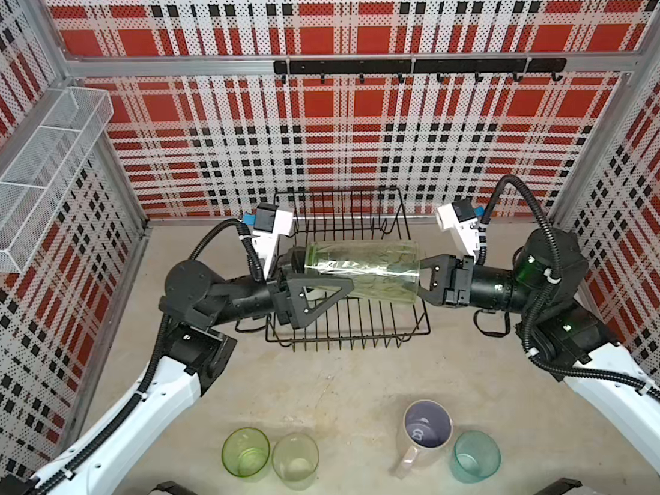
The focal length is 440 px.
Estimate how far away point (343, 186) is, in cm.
122.5
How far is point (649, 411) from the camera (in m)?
0.453
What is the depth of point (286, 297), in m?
0.522
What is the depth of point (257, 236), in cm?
55.9
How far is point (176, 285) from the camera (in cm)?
50.6
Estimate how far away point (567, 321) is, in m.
0.529
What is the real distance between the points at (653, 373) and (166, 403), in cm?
96.0
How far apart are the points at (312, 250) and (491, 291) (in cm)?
23.5
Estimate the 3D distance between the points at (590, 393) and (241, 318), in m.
0.424
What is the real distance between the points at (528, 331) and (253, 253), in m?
0.346
